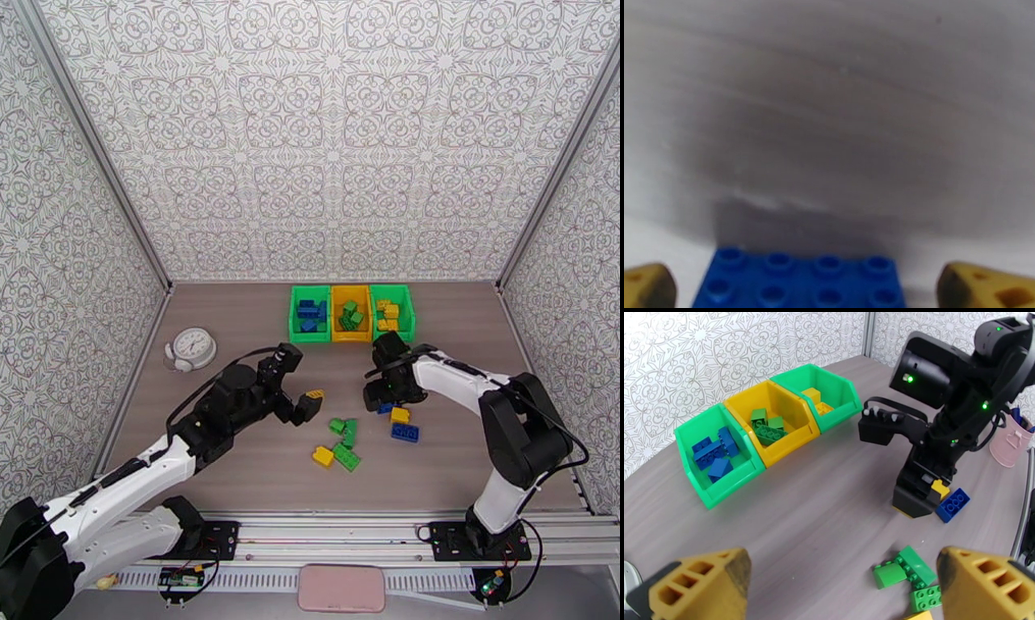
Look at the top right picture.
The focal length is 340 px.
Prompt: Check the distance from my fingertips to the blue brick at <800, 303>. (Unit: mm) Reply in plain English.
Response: From the fingertips, the distance to the blue brick at <800, 303> comes to 7 millimeters.

